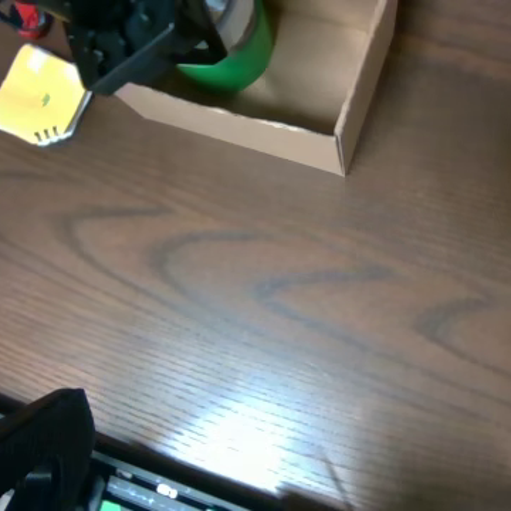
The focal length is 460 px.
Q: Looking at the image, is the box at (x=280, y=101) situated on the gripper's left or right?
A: I'd say left.
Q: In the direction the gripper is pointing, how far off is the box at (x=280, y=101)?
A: The box at (x=280, y=101): 34.9 centimeters.
